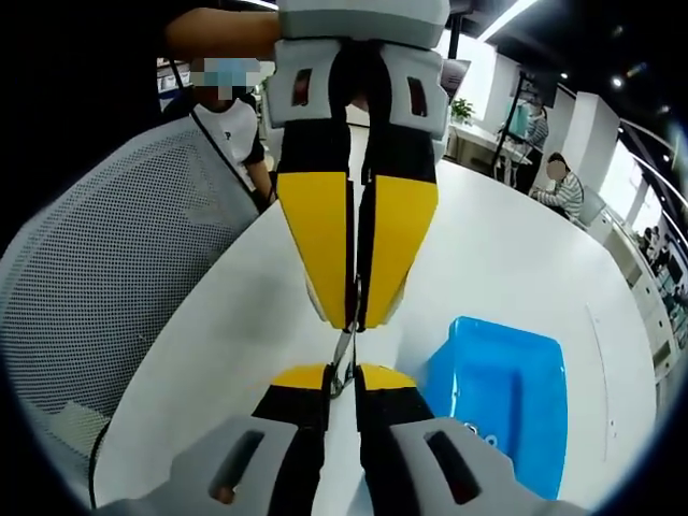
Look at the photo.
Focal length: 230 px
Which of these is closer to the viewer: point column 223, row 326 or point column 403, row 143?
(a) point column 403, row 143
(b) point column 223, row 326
a
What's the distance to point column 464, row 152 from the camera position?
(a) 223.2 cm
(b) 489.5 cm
a
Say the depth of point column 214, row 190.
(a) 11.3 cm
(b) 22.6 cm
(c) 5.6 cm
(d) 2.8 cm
b
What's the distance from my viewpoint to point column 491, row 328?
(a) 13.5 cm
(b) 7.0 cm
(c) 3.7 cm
a
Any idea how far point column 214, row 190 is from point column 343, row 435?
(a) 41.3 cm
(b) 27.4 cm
b
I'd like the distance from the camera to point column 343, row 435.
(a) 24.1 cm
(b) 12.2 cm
b
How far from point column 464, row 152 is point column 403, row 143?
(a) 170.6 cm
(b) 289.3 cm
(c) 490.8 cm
b
